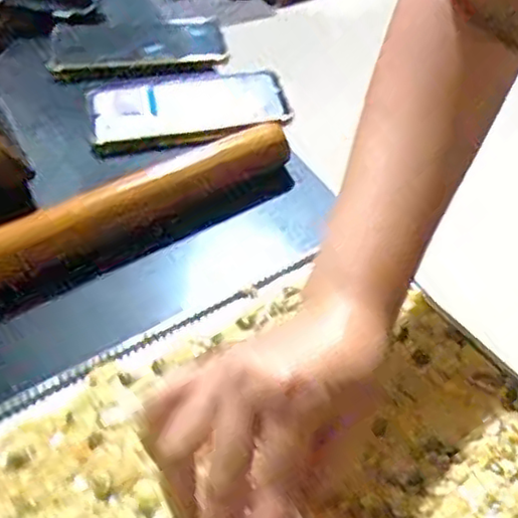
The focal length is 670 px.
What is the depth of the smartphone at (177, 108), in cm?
58.5
